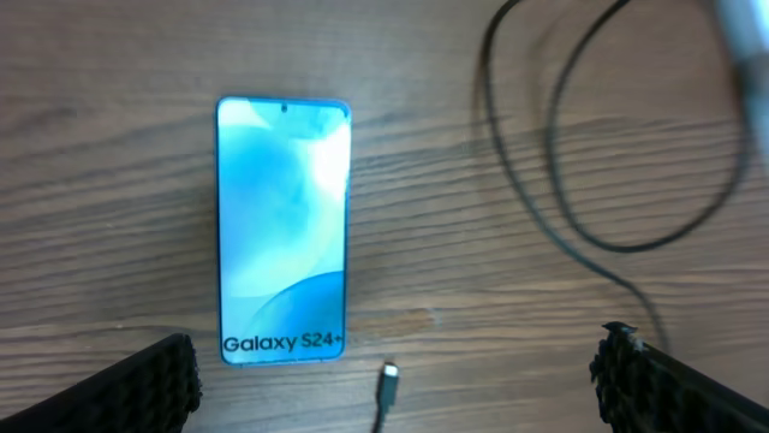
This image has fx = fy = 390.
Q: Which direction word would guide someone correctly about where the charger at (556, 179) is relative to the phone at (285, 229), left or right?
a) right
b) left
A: a
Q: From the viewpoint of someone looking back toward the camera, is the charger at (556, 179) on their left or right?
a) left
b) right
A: a
